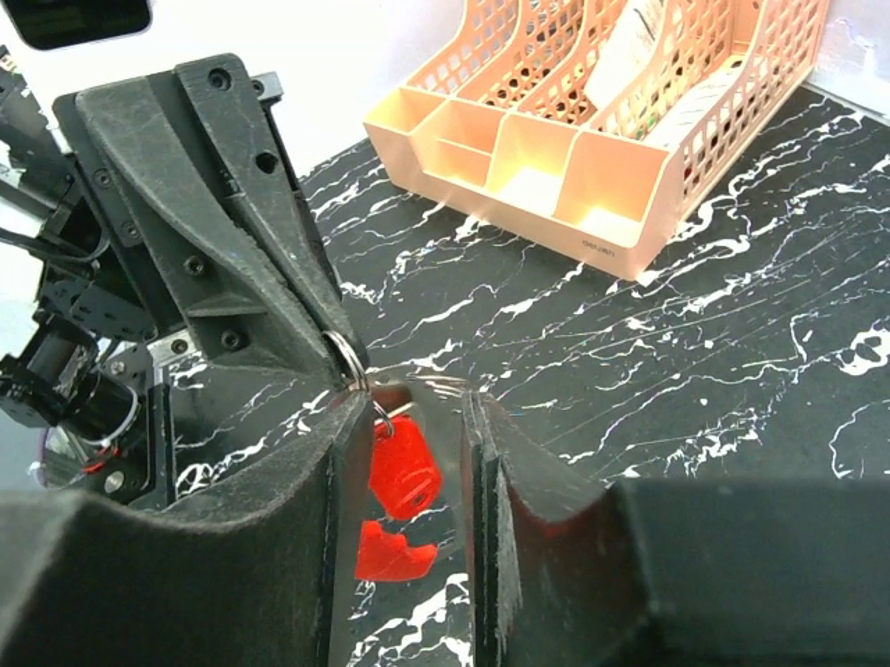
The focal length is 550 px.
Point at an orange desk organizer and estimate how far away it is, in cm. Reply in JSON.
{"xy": [492, 132], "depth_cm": 52.7}
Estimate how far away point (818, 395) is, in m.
0.36
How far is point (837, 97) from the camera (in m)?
0.51
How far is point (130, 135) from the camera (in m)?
0.17
